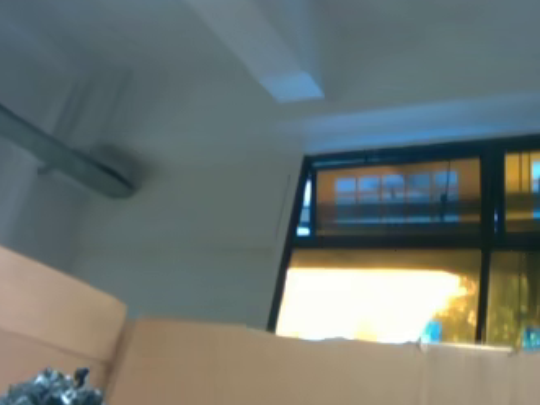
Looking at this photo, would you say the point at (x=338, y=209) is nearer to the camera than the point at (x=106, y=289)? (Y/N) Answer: Y
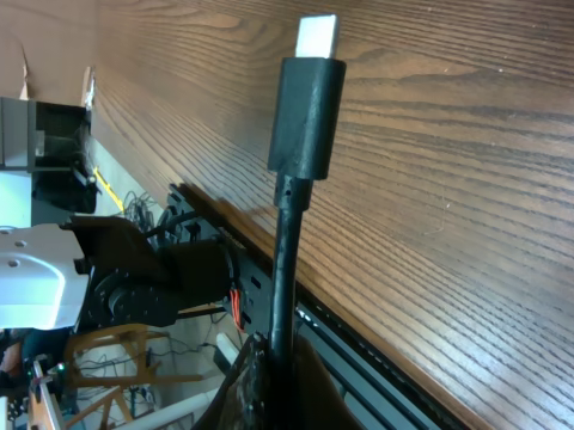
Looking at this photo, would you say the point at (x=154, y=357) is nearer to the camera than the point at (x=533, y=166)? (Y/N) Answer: N
